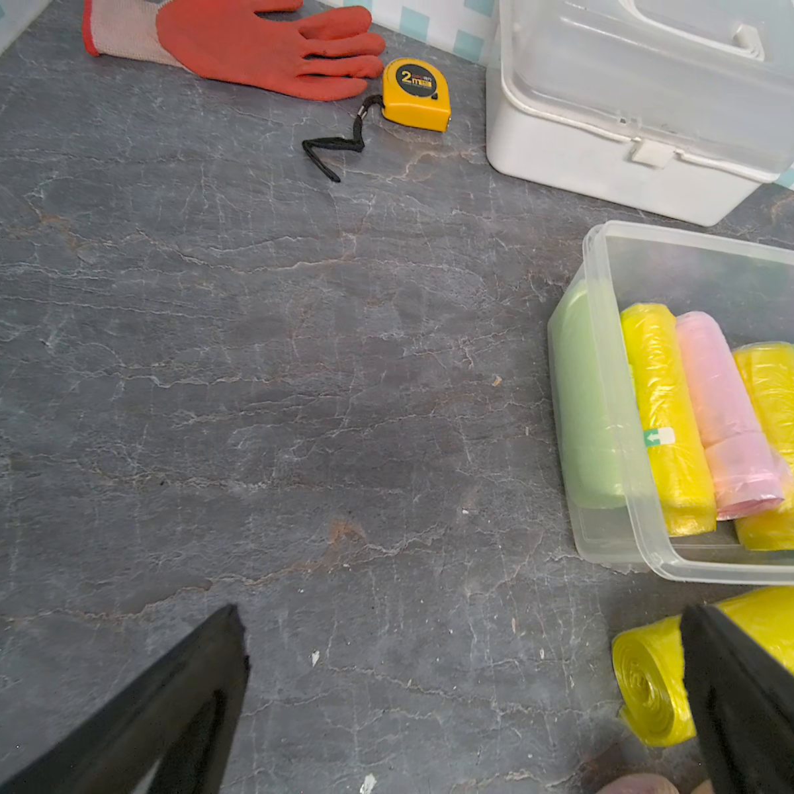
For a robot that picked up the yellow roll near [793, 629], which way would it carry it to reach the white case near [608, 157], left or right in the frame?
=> left
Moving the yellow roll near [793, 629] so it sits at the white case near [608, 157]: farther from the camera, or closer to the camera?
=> farther
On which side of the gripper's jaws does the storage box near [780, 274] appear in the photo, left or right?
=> right
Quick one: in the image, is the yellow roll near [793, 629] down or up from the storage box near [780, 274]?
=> down
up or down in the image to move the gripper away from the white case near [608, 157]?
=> down
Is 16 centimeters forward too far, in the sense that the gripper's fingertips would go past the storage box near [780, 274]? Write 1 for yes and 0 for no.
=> 0
